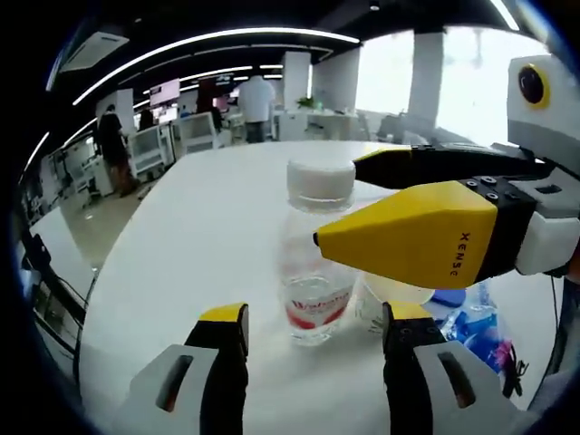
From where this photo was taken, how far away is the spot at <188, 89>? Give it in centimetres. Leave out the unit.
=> 356.5
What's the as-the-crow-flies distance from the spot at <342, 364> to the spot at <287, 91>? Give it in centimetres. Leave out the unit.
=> 547.0
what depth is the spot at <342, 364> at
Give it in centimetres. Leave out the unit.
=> 15.4
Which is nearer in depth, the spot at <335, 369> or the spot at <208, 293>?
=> spot at <335, 369>
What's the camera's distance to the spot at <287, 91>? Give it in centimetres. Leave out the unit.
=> 420.5
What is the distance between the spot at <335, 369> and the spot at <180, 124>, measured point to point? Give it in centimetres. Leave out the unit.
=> 254.0
